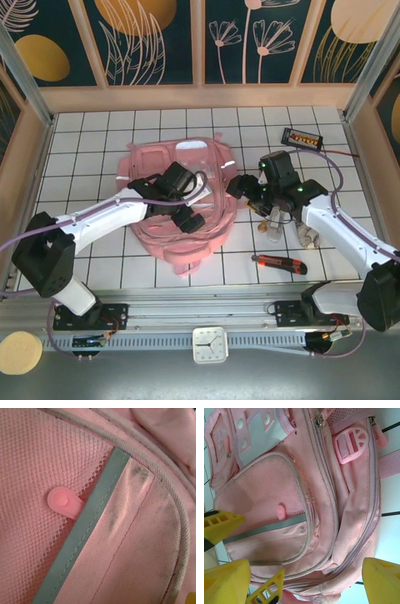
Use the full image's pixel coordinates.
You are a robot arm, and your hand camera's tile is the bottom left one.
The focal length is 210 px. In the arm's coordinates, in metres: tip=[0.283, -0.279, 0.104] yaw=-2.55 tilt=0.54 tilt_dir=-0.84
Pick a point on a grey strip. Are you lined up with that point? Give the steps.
Grey strip: at (70, 556)
Where the gripper would land: (85, 596)
Gap right in the picture ≈ -0.007 m
Gap up in the picture ≈ 0.020 m
Picture right, in the arm's axes = (cos(yaw), sin(yaw)) = (cos(-2.55), sin(-2.55)) = (-0.830, -0.558)
Picture up, in the arm's axes = (-sin(yaw), cos(yaw)) = (0.558, -0.830)
Move = gap right × picture right + gap up × picture up = -0.007 × (-0.830, -0.558) + 0.020 × (0.558, -0.830) = (0.017, -0.013) m
New position = tip + move = (0.283, -0.279) + (0.017, -0.013) = (0.300, -0.292) m
Length of the move = √(0.017² + (-0.013)²) = 0.021 m
Lined up (within 0.02 m)? 0.021 ≥ 0.02, so no
